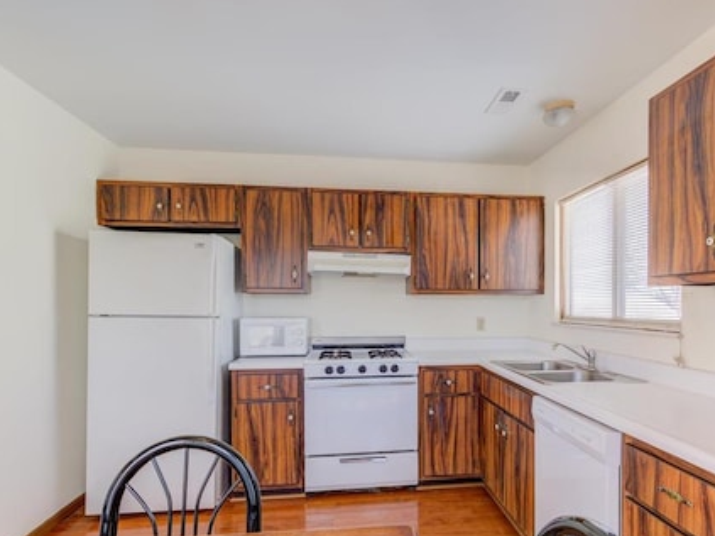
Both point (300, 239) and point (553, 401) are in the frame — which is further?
point (300, 239)

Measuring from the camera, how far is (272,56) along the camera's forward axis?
7.57ft

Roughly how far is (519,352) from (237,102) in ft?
8.77

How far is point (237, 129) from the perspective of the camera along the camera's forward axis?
10.9ft

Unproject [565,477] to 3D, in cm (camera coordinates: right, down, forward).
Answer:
(86, 87, 175)

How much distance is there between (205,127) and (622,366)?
3.01 metres

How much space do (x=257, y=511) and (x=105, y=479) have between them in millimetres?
2193

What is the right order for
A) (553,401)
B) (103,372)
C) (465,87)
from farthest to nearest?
(103,372)
(465,87)
(553,401)

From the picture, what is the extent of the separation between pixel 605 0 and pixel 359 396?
8.31 feet

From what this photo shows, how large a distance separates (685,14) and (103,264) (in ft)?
10.7

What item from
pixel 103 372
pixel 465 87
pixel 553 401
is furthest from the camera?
pixel 103 372

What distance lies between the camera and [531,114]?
109 inches

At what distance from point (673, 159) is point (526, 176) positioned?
7.59ft

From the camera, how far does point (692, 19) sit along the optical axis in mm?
1775

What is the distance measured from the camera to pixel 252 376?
3152 millimetres

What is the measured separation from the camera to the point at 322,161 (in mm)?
3851

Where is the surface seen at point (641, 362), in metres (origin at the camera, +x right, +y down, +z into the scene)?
(1.46, 0.49, 2.16)

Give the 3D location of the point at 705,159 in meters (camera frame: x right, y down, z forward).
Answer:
(1.18, -0.37, 1.44)

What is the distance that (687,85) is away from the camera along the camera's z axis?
1546mm

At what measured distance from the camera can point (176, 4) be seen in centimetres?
198

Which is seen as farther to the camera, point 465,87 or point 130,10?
point 465,87

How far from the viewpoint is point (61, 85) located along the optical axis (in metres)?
2.82
